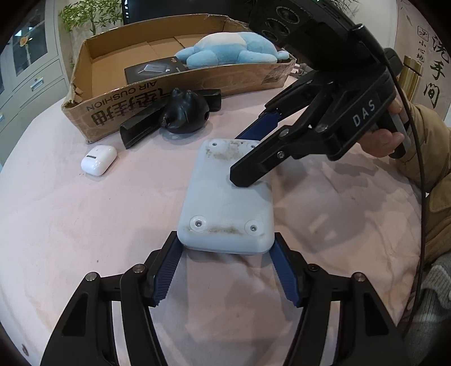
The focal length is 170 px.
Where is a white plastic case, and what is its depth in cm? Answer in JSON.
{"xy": [225, 194], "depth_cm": 12.2}
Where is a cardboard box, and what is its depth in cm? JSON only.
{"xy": [118, 110], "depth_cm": 17.8}
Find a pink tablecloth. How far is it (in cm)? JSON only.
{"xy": [84, 225], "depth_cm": 12.5}
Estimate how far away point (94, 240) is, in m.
0.117
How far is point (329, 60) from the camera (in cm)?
7.7
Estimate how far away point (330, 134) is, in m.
0.069
